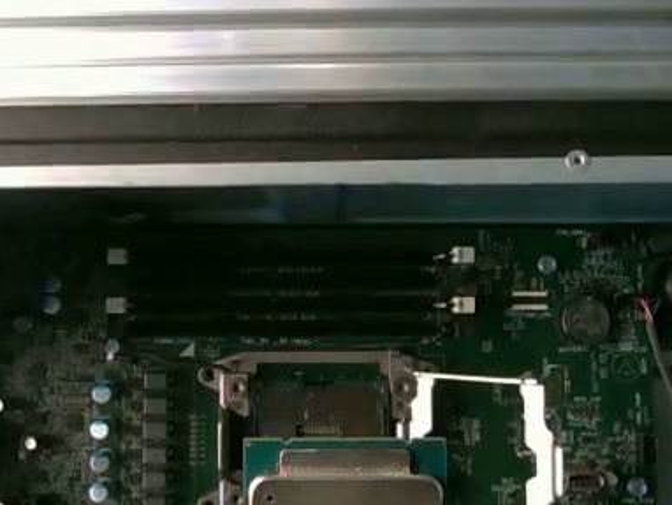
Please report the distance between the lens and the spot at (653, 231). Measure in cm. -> approximately 30.4 cm
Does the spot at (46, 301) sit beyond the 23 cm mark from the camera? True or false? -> true
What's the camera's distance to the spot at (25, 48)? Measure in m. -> approximately 0.328 m
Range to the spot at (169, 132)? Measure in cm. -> approximately 15.4 cm
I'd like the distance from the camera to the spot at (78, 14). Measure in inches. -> approximately 13.0 in
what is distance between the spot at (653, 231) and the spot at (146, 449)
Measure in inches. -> approximately 9.2 in
